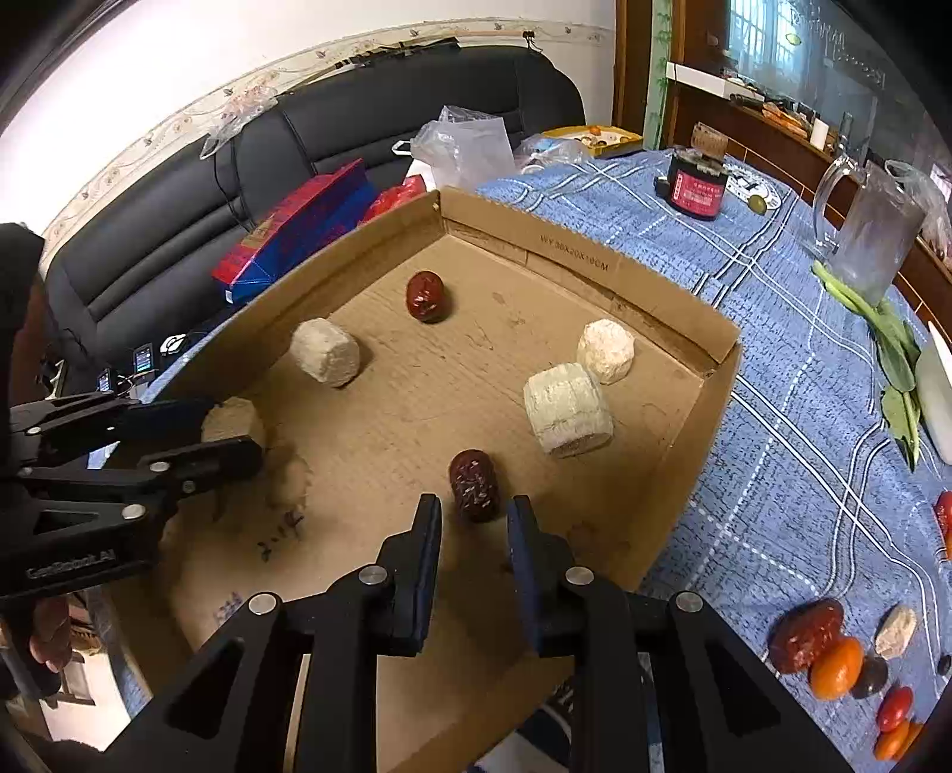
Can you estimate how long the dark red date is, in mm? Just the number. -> 28
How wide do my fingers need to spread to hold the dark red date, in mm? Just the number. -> 17
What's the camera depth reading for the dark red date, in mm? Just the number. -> 129
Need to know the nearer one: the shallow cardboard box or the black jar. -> shallow cardboard box
